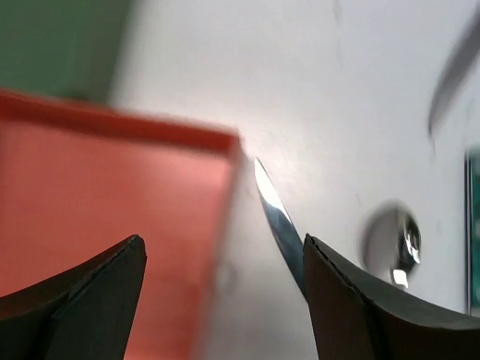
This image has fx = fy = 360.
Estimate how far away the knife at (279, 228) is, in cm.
26.6
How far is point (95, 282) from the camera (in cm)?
9.8
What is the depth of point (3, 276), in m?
0.280
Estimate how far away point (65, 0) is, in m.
0.284
